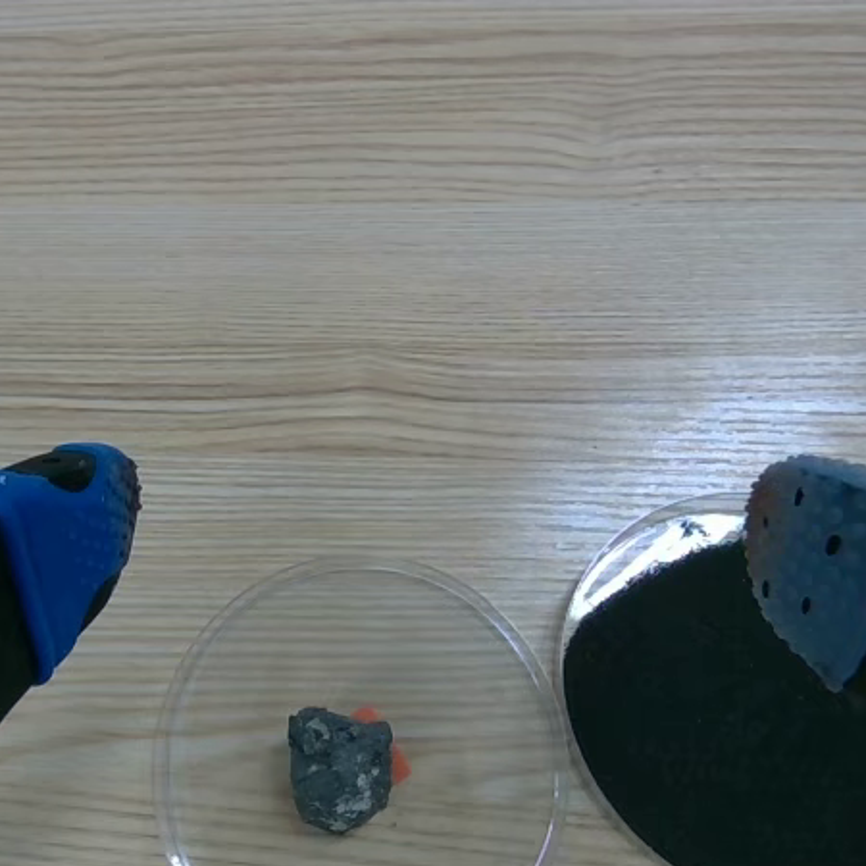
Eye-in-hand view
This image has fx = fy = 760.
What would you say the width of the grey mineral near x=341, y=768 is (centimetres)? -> 2.2 centimetres
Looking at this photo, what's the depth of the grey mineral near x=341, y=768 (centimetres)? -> 15.8 centimetres
